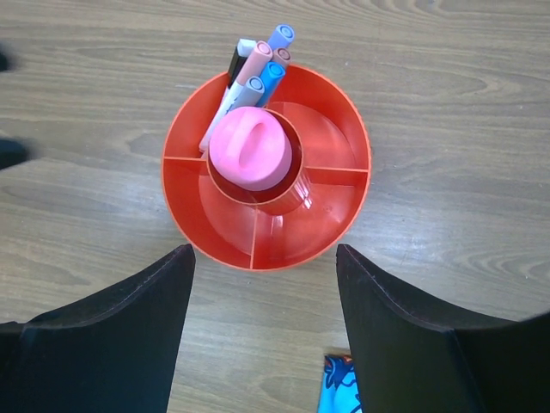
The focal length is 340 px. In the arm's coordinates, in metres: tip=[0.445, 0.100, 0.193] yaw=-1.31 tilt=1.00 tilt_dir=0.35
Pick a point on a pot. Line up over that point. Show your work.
Pot: at (259, 256)
Spot straight below the gripper: (296, 250)
Offset right in the image ≈ -0.022 m
Offset up in the image ≈ -0.004 m
Image right, in the arm's axes = (cos(yaw), sin(yaw)) = (cos(-1.31), sin(-1.31)) = (0.258, -0.966)
Image up, in the arm's axes = (-sin(yaw), cos(yaw)) = (0.966, 0.258)
Move = offset right * image right + offset up * image up = -0.022 * (0.258, -0.966) + (-0.004) * (0.966, 0.258) = (-0.010, 0.020) m
Target = tip + move = (0.445, 0.100) + (-0.010, 0.020) = (0.435, 0.120) m
Length of the move = sqrt((-0.010)^2 + 0.020^2) = 0.022 m
Lined up before moving (within 0.02 m)? 0.022 >= 0.02, so no
